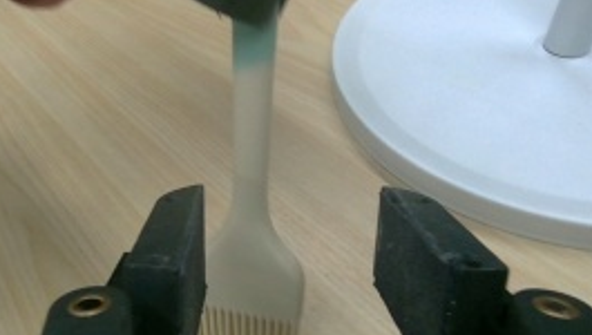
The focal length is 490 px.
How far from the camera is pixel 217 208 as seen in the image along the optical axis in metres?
0.196

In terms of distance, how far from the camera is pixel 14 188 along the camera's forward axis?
212 mm

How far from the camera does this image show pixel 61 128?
0.786ft

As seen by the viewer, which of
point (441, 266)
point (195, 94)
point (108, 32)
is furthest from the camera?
point (108, 32)

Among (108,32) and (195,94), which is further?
(108,32)

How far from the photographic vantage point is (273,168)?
0.209 meters

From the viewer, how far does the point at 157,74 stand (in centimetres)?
26.6

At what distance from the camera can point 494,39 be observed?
9.53 inches

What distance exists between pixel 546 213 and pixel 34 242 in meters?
0.193

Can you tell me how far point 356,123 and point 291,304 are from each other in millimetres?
101

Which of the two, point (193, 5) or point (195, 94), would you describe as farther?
point (193, 5)

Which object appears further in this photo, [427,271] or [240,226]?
[240,226]

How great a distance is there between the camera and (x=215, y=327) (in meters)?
0.140

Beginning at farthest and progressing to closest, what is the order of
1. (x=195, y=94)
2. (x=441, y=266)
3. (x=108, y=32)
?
(x=108, y=32), (x=195, y=94), (x=441, y=266)

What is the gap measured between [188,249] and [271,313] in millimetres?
64

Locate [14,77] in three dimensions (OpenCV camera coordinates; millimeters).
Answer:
(-168, -54, 278)

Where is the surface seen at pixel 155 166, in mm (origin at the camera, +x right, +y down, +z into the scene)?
(-64, 0, 216)

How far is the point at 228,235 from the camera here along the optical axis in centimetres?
12.6

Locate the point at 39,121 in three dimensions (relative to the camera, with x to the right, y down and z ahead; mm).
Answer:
(-135, -24, 245)

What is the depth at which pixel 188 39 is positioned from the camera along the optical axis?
0.288 meters

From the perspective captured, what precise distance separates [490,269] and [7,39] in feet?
1.112

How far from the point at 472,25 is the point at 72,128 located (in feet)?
0.676
